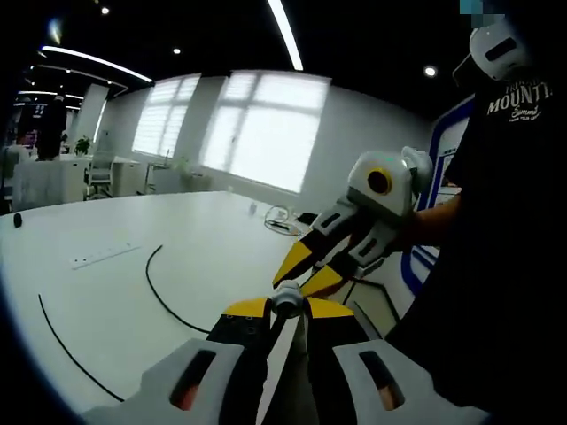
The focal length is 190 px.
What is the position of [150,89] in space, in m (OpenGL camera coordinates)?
(-3.364, 3.068, -2.892)

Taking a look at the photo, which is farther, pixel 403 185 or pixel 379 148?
pixel 379 148

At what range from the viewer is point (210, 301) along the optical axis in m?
0.421

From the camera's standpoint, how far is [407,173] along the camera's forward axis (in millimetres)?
143

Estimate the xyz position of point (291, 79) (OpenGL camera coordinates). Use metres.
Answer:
(0.068, 2.015, -2.266)

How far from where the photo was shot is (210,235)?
2.705 feet

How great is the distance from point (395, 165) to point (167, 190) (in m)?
1.770

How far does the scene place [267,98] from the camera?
2.384 m

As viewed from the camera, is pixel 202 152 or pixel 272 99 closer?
pixel 272 99

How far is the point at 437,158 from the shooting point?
1.725 meters

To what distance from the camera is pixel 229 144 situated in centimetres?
259.8

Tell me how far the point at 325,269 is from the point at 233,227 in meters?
0.954

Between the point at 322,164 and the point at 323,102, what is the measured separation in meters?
0.913

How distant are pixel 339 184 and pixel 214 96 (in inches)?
98.00

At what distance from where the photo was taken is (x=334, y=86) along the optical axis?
2.117m

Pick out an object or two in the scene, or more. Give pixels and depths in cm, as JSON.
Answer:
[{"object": "gland", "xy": [288, 302], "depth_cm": 11.5}]

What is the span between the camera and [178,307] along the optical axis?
1.157ft

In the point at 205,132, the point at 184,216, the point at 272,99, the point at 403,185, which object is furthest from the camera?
the point at 205,132
